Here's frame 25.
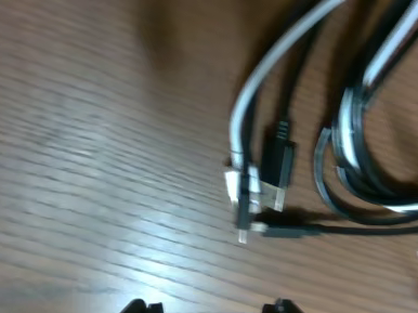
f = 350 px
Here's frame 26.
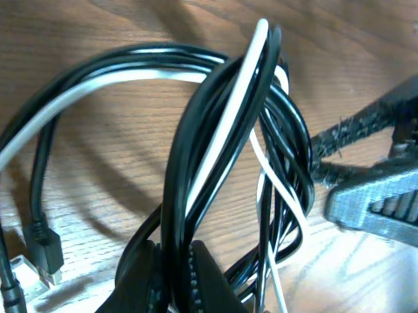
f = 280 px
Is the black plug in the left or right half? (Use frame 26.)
Left.
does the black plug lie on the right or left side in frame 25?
Right.
